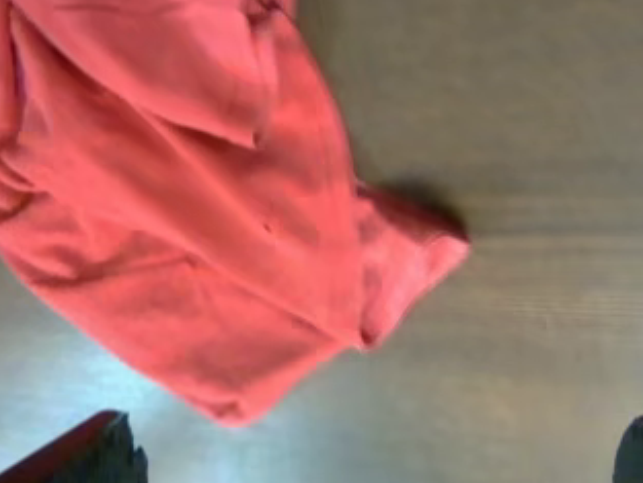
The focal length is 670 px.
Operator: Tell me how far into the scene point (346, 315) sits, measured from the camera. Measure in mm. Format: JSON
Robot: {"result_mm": 332}
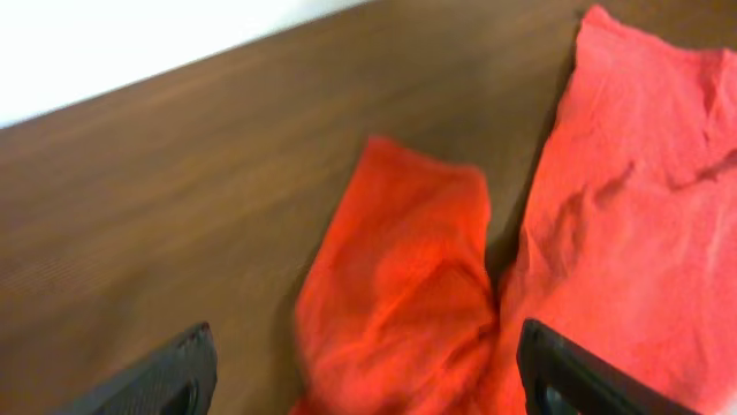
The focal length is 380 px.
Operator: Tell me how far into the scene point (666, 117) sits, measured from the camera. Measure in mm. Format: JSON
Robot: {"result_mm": 344}
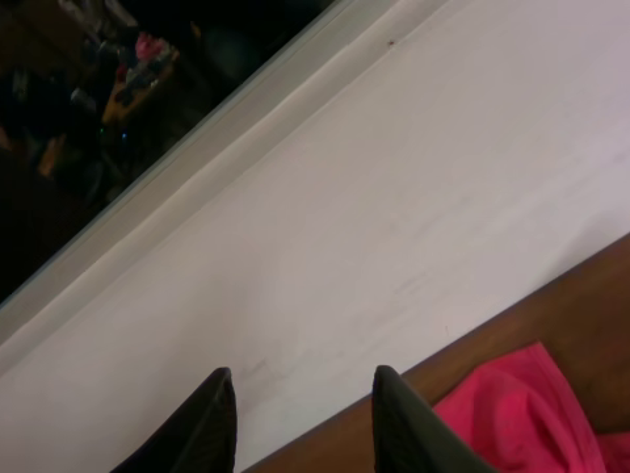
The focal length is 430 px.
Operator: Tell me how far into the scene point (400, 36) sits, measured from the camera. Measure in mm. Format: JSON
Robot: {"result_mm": 283}
